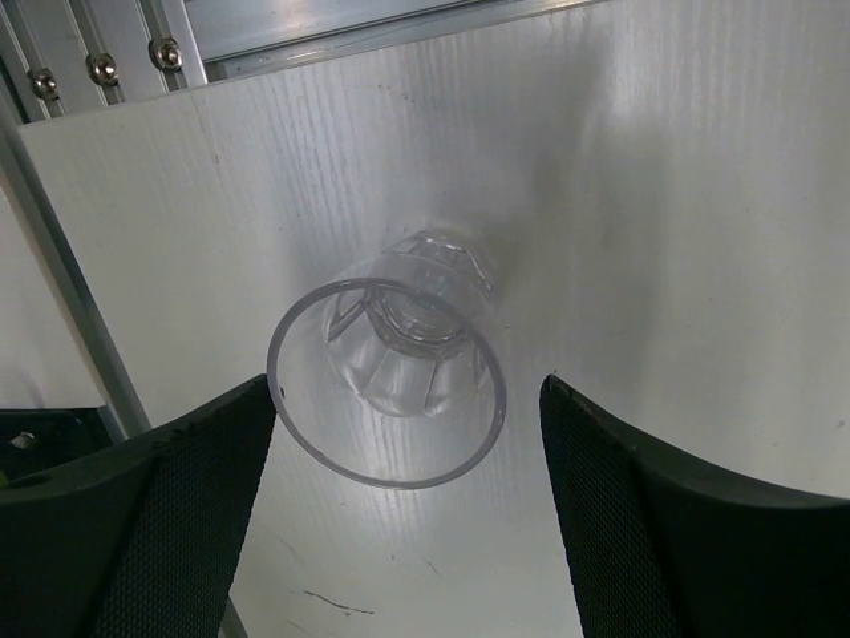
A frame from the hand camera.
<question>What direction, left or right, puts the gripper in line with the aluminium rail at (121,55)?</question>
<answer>left</answer>
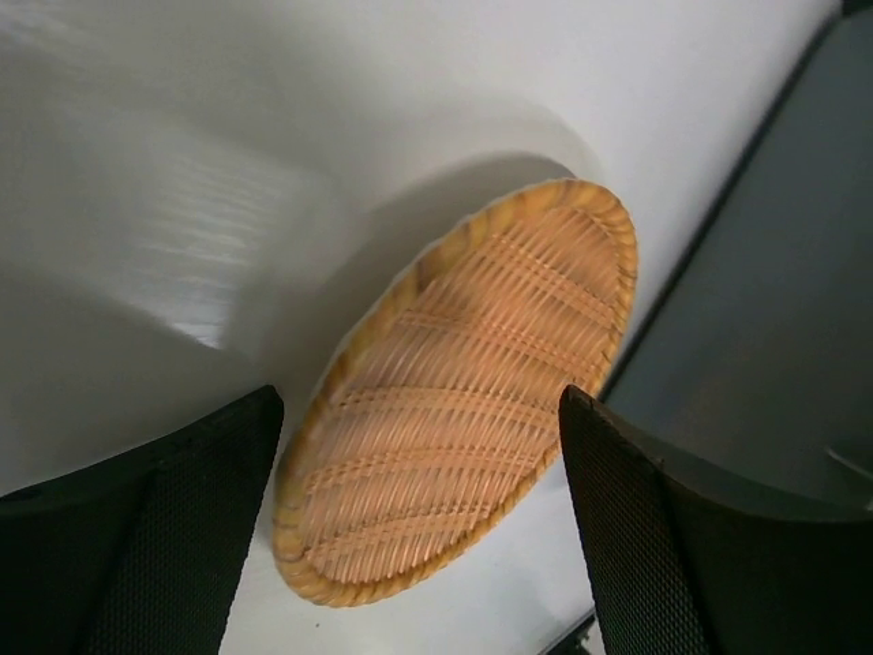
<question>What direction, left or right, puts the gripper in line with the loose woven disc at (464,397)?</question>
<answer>right</answer>
